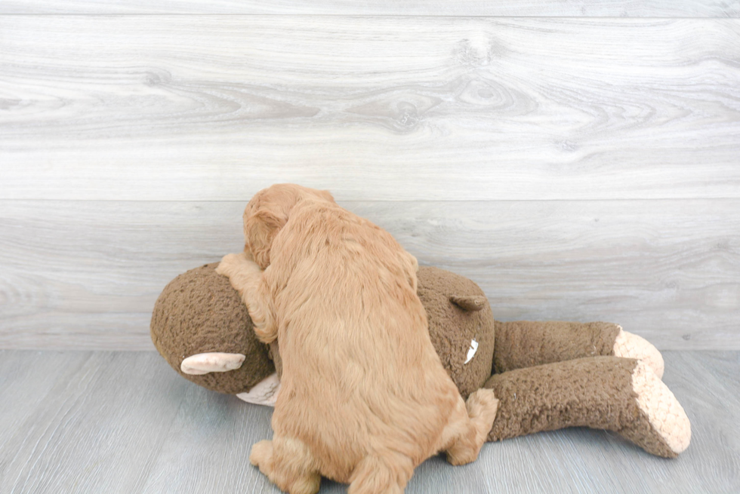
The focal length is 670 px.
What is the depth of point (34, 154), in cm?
81.7
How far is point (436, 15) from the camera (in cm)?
77.6
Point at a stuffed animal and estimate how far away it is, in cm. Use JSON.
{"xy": [468, 354], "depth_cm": 70.2}
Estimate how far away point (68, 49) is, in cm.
78.9
